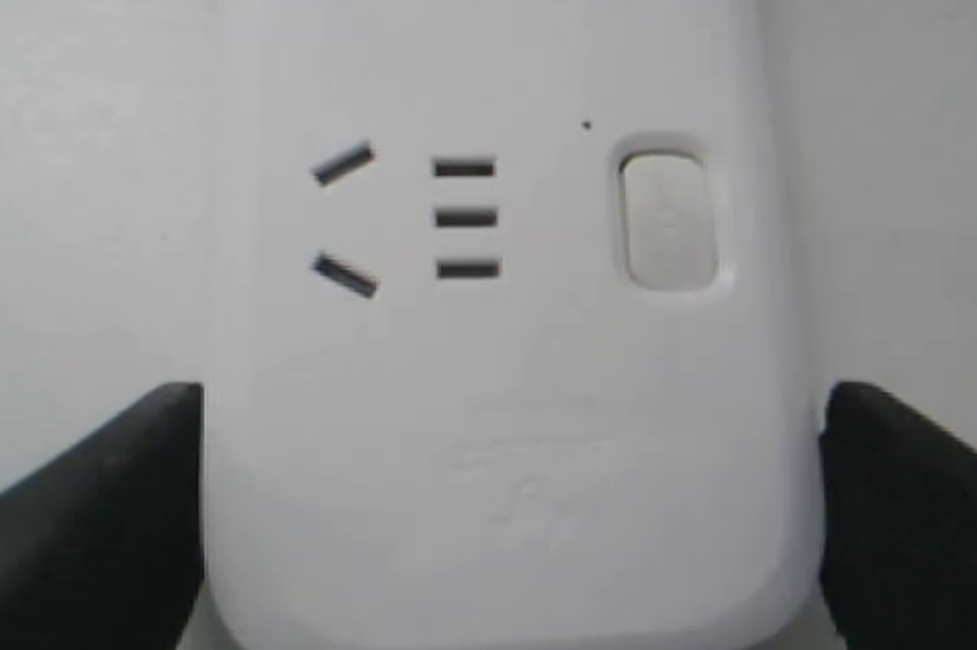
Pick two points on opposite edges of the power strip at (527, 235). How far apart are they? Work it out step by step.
True span ≈ 7.0 cm
Edge pixels: (219, 235), (783, 235)
Span in pixels = 783 − 219 = 564 px
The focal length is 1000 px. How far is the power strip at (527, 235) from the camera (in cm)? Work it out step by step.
Depth = focal length × true span / span in pixels = 1000 × 7.0 / 564 = 12.4 cm
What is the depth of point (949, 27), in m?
0.17
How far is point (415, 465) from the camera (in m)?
0.11
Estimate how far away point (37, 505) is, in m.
0.09
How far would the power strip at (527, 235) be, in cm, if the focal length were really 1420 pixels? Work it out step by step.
Depth = focal length × true span / span in pixels = 1420 × 7.0 / 564 = 17.6 cm
